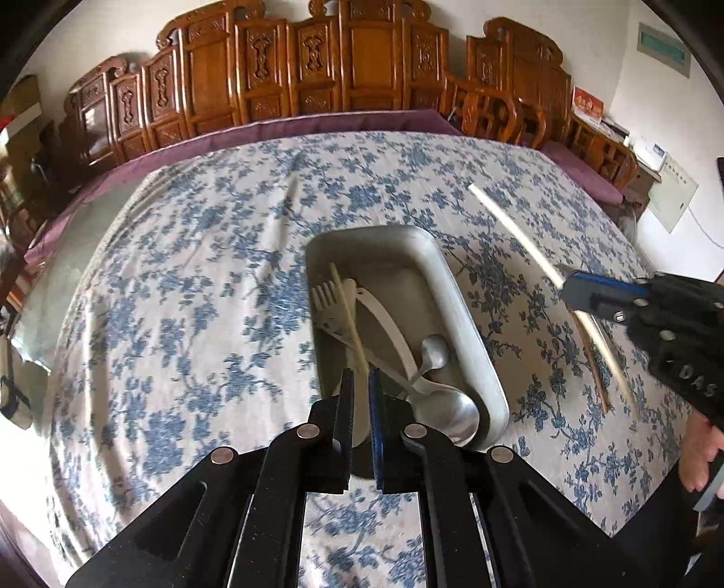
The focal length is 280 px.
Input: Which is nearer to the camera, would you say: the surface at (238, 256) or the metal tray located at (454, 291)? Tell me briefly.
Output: That would be the metal tray located at (454, 291).
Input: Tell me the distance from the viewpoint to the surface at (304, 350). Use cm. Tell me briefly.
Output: It's roughly 24.3 cm from the lens.
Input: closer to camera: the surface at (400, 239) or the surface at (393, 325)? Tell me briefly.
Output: The surface at (393, 325) is in front.
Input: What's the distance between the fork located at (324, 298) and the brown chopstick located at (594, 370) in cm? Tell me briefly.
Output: Looks like 31.2 cm.
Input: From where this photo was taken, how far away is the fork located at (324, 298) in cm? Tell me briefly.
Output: It's 25.0 cm away.
